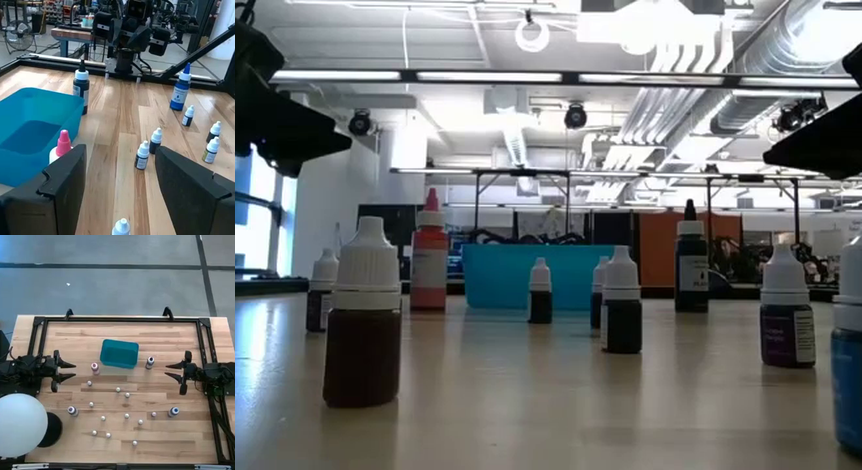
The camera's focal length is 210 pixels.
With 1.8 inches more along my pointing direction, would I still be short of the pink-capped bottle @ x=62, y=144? yep
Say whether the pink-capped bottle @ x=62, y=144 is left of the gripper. yep
